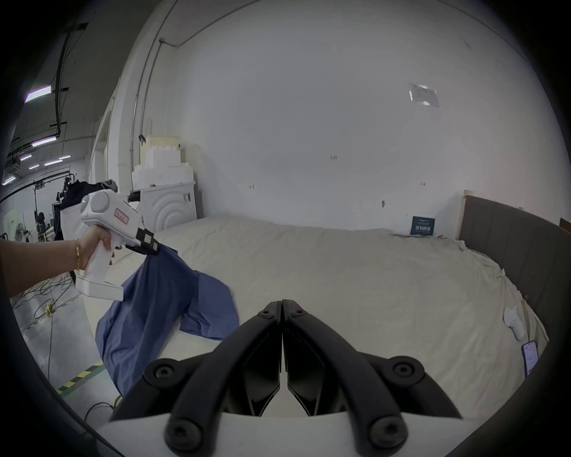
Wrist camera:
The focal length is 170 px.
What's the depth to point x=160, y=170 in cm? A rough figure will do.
109 cm, roughly.
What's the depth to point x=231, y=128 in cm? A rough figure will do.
124 cm, roughly.
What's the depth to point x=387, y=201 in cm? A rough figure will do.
95 cm, roughly.
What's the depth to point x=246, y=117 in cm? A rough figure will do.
116 cm, roughly.
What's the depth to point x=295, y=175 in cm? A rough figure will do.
115 cm, roughly.
